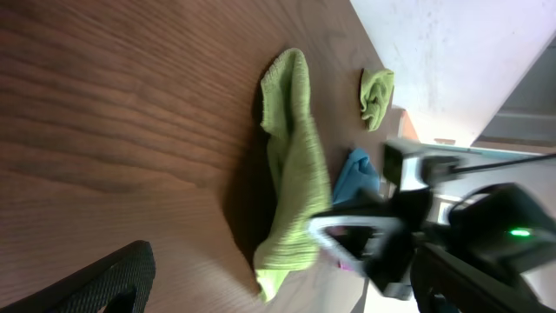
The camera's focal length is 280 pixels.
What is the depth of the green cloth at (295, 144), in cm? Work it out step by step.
Physical span ~ 26.6 cm
Endpoints: (291, 270), (299, 51)
Apparent span = sqrt((299 - 291)**2 + (270 - 51)**2) = 219 px
Distance from the camera = focal length * physical span / apparent span = 280 * 26.6 / 219 = 34.0 cm
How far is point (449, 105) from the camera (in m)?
1.178
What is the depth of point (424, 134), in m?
1.918
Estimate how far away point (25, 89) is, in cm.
14.6
